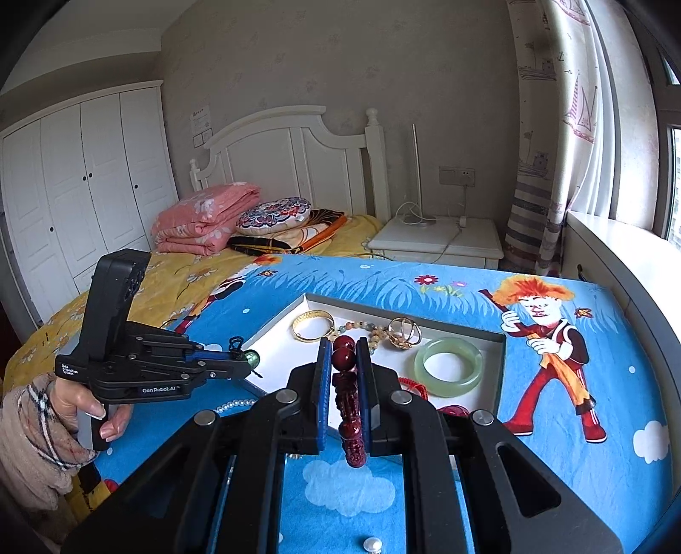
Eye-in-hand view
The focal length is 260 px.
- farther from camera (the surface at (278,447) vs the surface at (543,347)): the surface at (543,347)
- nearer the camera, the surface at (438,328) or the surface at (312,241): the surface at (438,328)
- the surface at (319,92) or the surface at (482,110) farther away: the surface at (319,92)
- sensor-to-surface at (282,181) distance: 1.457 metres
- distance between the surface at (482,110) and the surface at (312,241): 0.988 metres
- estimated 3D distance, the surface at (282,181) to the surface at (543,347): 1.511 metres
